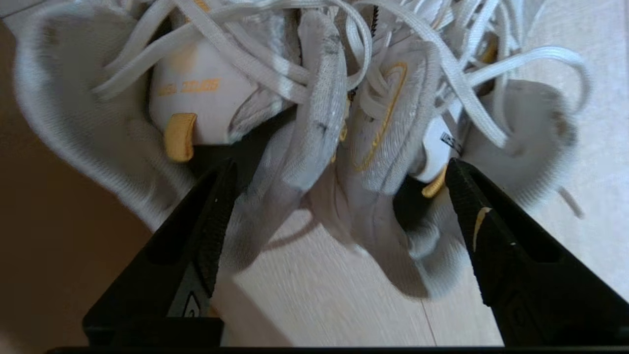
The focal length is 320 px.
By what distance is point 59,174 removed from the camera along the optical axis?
0.229m

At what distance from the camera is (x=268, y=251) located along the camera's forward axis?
0.257 m

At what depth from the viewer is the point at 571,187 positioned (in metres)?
0.253
